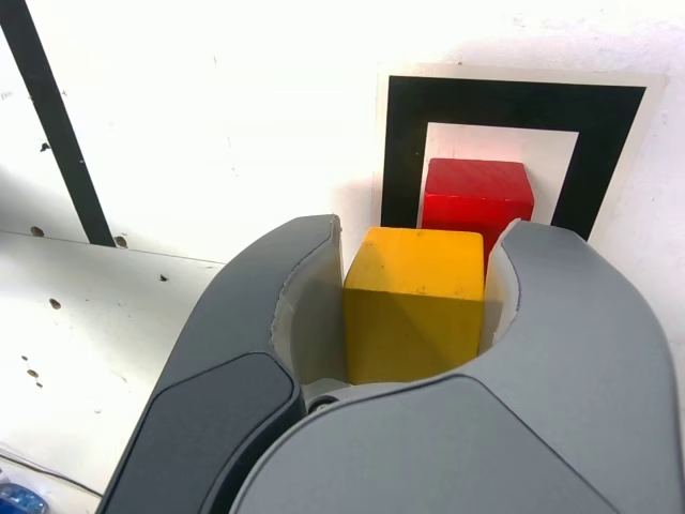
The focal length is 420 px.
Give me the range from the camera to point (463, 111).
About 17.4 centimeters
which is nearer, the yellow cube located at (414, 299) or the red cube located at (476, 195)
The yellow cube
Give the 3D distance separating the yellow cube located at (414, 299) and the red cube located at (476, 195).
About 6.1 centimeters
Does point (181, 367) appear closer to the camera than point (134, 263) in this picture? Return a boolean.
True
Can you estimate how far point (652, 74) is from point (463, 111)?
About 6.7 centimeters
Estimate the real-world distance between point (181, 367) and point (134, 263).
About 22.3 centimeters
Is it more than 50 centimeters from the camera to point (199, 207)? Return a boolean.
False
What's the spatial distance between point (487, 71) and point (241, 227)?
About 14.4 centimeters
